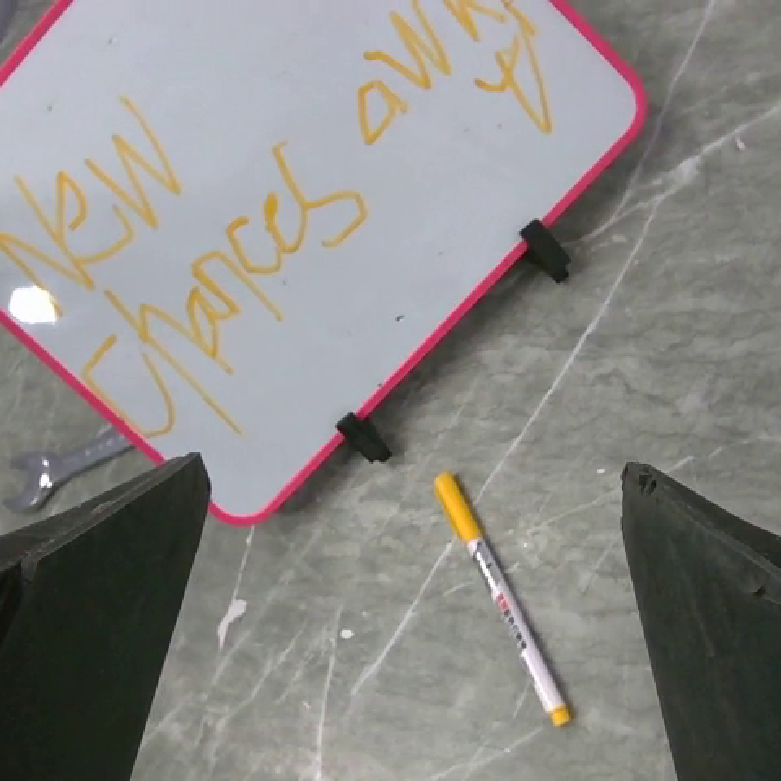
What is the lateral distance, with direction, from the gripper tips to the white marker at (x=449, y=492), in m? right: 0.013
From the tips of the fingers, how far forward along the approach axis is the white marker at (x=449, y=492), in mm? 128
